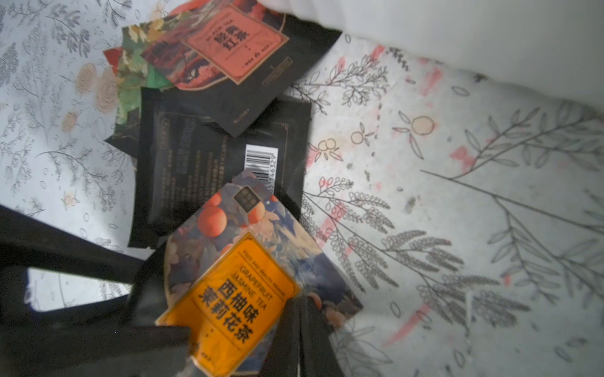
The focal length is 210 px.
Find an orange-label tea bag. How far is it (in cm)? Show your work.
Location: (229, 308)
Endpoints: (201, 277), (261, 338)
Apparent size = sqrt((261 - 201)^2 + (338 - 277)^2) = 86 px
Physical size ≈ 3.6 cm
Depth = focal length * physical size / apparent size = 210 * 3.6 / 86 = 8.8 cm
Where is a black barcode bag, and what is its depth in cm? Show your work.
Location: (192, 157)
Endpoints: (137, 166), (303, 180)
Apparent size = sqrt((303 - 137)^2 + (180 - 166)^2) = 167 px
Physical size ≈ 8.7 cm
Depth = focal length * physical size / apparent size = 210 * 8.7 / 167 = 10.9 cm
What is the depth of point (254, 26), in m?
0.12
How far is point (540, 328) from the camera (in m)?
0.07
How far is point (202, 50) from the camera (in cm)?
11.3
